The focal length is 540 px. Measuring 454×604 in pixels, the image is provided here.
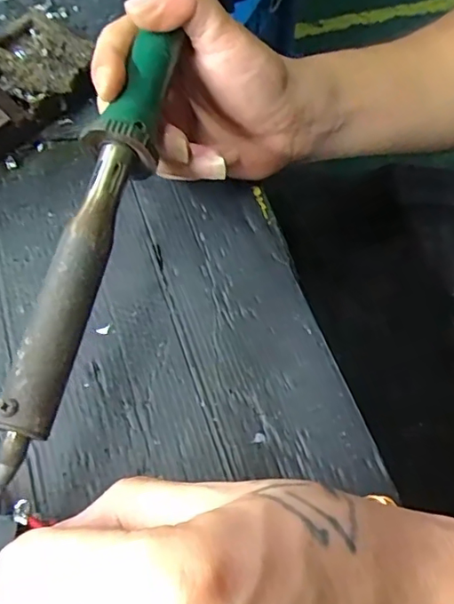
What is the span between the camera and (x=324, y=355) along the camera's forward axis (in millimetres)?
262

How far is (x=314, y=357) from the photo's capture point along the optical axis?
0.862ft

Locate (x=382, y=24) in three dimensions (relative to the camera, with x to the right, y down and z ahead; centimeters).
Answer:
(44.3, -79.0, 154.3)

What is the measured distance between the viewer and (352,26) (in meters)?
1.52

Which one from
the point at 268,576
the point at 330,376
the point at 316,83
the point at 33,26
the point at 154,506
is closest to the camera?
the point at 268,576

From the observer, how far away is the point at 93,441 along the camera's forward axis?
0.24 m

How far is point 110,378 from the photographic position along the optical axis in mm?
260

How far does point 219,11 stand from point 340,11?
4.603 feet

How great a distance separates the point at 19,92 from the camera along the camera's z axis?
0.33m

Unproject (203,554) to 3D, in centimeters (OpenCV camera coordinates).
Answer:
(-0.5, 5.8, 12.6)

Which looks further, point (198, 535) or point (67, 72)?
point (67, 72)

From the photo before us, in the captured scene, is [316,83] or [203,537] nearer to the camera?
[203,537]

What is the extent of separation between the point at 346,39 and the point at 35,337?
1.61 meters

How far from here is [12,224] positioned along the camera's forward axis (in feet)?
1.00

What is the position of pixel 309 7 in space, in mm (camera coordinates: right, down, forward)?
(205, -729, 1345)

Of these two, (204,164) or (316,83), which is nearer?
(204,164)

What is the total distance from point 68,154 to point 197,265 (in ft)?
0.39

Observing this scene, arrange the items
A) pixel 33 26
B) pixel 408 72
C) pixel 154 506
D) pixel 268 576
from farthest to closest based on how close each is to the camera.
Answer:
pixel 33 26, pixel 408 72, pixel 154 506, pixel 268 576

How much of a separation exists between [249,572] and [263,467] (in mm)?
114

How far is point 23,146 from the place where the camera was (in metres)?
0.33

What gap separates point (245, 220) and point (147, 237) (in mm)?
55

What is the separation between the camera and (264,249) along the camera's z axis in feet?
0.96
